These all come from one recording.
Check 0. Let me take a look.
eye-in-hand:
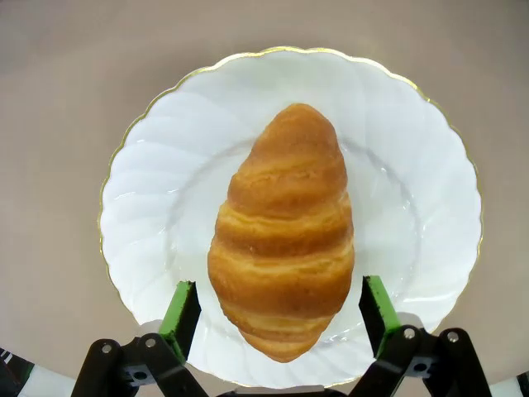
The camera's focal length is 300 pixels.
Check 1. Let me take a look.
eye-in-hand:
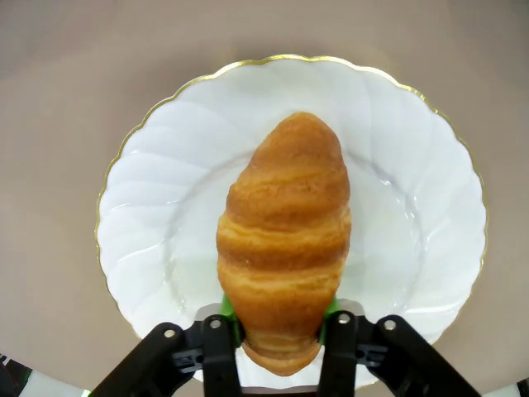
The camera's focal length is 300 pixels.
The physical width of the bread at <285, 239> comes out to 2.1 inches.
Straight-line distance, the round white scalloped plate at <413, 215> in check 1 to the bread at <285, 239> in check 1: 2.9 inches.
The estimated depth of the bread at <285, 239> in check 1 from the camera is 4.2 inches.
